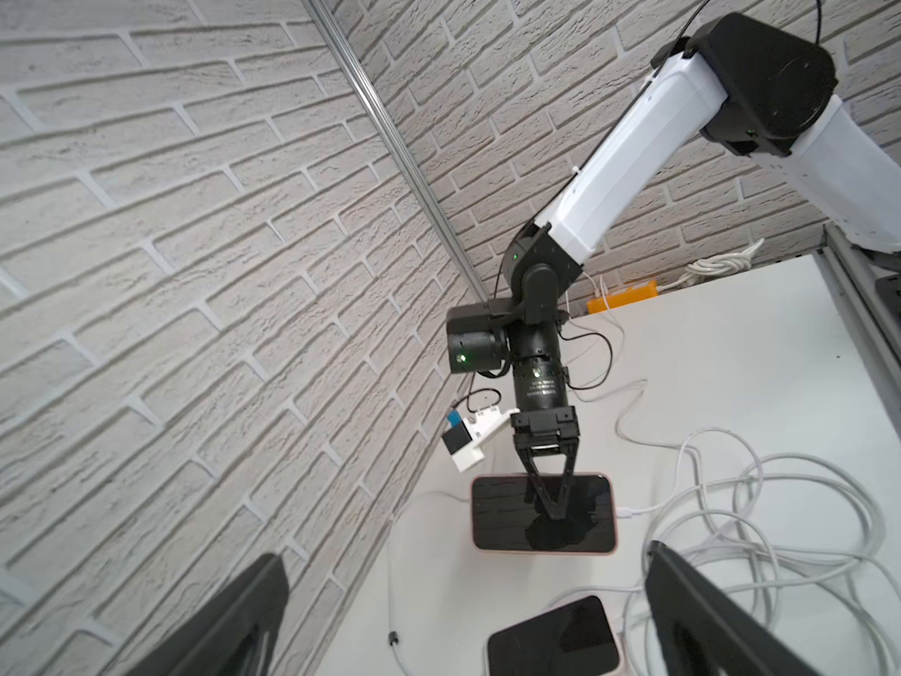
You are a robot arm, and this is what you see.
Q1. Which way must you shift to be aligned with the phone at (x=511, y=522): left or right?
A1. right

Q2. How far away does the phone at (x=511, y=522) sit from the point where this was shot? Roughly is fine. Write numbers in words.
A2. forty centimetres

